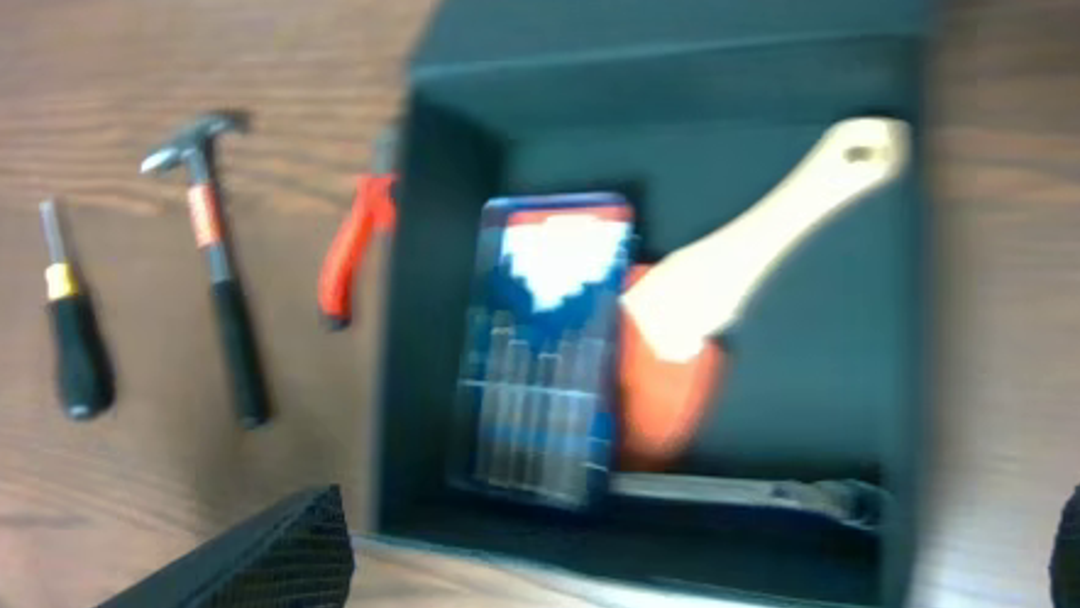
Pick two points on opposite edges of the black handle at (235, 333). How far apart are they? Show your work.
True size ≈ 8.2 cm
Edge pixels: (223, 281), (257, 426)
Size in the image = sqrt((257 - 223)^2 + (426 - 281)^2) = 149 px
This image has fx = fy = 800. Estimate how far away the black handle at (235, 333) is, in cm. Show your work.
Distance from the camera = focal length * true size / size in the image = 800 * 8.2 / 149 = 44.0 cm
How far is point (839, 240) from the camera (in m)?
0.327
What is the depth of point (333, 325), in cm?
40.4
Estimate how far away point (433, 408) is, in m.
0.334
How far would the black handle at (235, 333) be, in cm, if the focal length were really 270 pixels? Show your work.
Distance from the camera = focal length * true size / size in the image = 270 * 8.2 / 149 = 14.9 cm
